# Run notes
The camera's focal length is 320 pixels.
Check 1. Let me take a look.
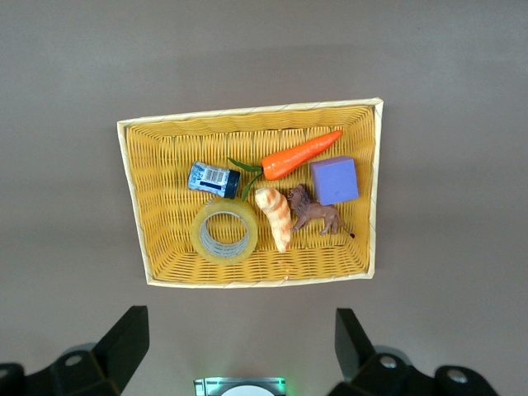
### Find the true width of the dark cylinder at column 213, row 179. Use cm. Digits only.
4.2

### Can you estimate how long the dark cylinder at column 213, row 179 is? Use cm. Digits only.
7.9

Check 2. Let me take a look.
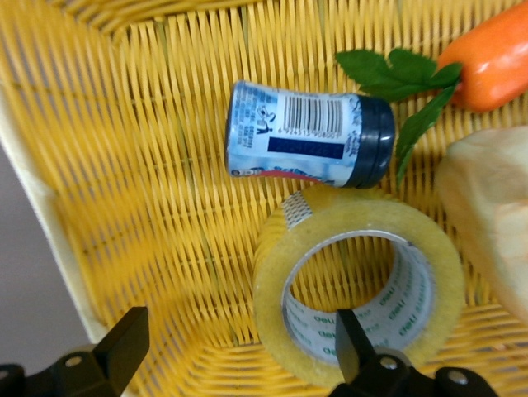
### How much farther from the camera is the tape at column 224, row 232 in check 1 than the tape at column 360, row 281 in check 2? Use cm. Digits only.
35.9

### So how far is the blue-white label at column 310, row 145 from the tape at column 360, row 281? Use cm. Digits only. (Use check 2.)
11.4

